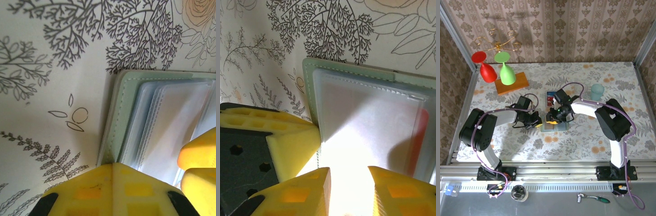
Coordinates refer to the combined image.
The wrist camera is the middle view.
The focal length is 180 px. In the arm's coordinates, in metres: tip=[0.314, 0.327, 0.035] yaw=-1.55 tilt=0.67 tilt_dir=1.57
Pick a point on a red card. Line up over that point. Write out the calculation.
Red card: pixel (418, 143)
Spot straight below the gripper: (366, 157)
Gap right in the picture ≈ 0.027 m
Gap up in the picture ≈ 0.022 m
Picture right, in the arm's axes = (cos(yaw), sin(yaw)) = (cos(-1.55), sin(-1.55)) = (0.021, -1.000)
Picture up, in the arm's axes = (-sin(yaw), cos(yaw)) = (1.000, 0.021)
Move = gap right × picture right + gap up × picture up = 0.027 × (0.021, -1.000) + 0.022 × (1.000, 0.021) = (0.023, -0.027) m
Goal = tip + move = (0.314, 0.327) + (0.023, -0.027) = (0.337, 0.300) m
Distance to move = √(0.023² + (-0.027)²) = 0.035 m
Lined up to begin with (within 0.02 m)? 0.035 ≥ 0.02, so no
